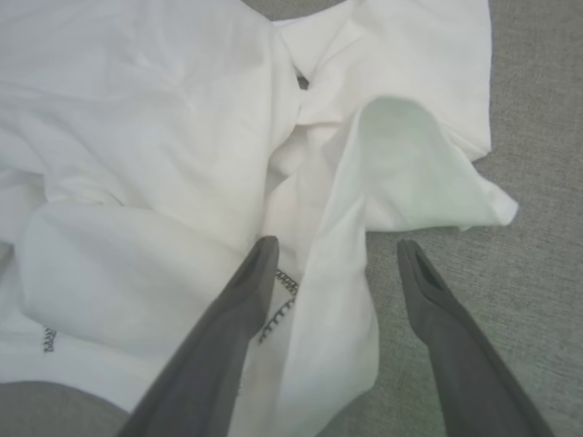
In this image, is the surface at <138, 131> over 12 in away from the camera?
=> No.
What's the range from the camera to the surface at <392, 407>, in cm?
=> 10.5
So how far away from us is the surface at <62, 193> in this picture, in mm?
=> 145
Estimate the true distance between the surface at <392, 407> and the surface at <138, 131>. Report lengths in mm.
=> 145
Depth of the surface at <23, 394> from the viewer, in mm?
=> 159
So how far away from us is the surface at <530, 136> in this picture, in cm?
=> 11.8
